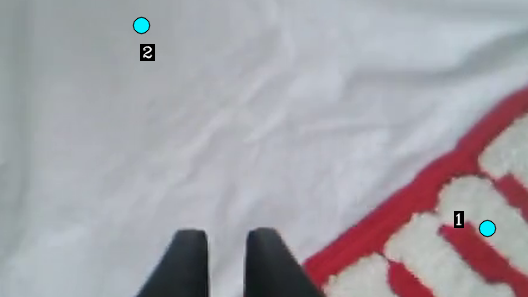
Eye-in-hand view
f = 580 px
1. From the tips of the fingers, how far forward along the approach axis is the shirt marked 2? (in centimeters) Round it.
21 cm
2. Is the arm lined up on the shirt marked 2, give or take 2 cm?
no
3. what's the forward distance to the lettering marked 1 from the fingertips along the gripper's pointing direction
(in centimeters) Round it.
7 cm
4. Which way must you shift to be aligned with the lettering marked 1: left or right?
right
